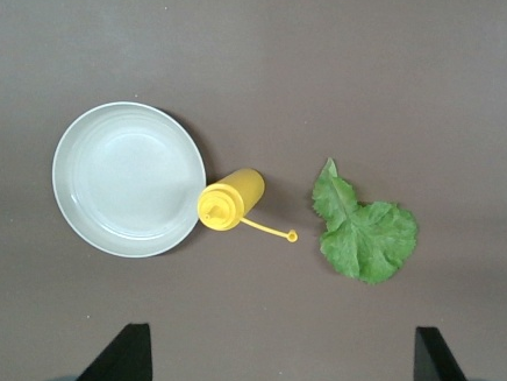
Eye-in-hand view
If the fingertips moved straight toward the yellow squeeze bottle and could travel 36 cm, would they reach it? Write 1 for yes and 0 for no. Answer: 1
With respect to the yellow squeeze bottle, is the lettuce leaf on the right or the left as seen in the photo? Answer: Right
